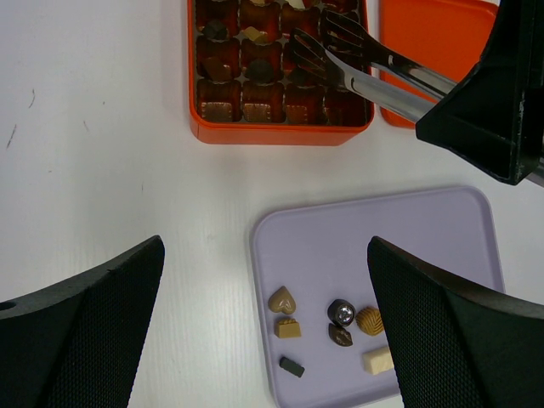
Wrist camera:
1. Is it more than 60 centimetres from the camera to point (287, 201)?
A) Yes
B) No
B)
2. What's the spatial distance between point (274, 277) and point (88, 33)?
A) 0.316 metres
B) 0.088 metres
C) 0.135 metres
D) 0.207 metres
A)
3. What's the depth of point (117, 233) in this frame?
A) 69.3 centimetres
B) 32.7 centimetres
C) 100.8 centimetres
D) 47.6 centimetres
B)
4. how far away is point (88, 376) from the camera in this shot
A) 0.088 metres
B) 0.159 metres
A)
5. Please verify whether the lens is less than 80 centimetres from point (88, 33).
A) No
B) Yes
B)
